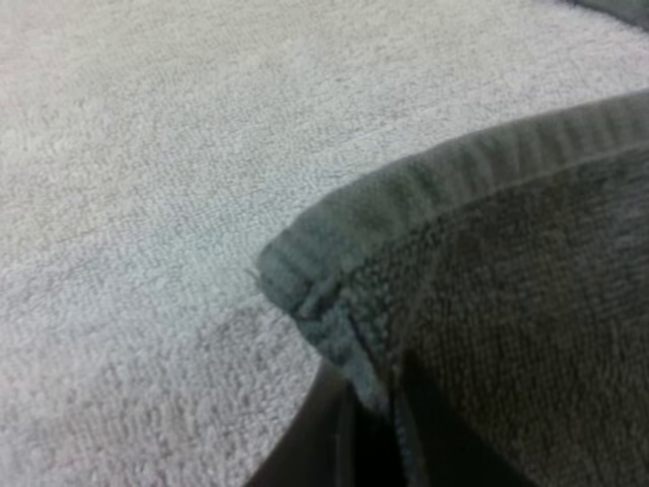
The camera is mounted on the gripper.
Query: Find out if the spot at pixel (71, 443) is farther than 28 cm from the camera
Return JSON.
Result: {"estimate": false}
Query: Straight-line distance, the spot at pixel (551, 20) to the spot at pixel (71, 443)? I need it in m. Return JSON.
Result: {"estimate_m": 0.232}
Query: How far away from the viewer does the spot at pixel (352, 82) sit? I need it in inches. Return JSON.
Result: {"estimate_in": 9.2}
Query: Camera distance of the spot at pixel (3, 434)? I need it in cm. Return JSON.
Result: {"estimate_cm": 16.3}
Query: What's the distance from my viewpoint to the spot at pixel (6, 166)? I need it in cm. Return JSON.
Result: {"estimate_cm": 20.9}
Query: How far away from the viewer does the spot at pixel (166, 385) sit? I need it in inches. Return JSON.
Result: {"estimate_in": 6.7}
